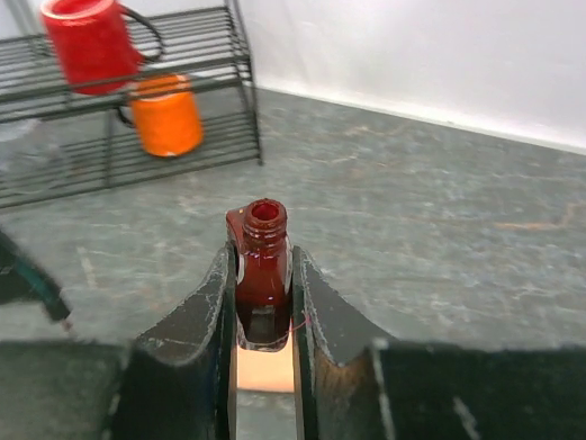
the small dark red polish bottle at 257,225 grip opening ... 1.5 centimeters
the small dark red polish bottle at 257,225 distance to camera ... 12.0 centimeters
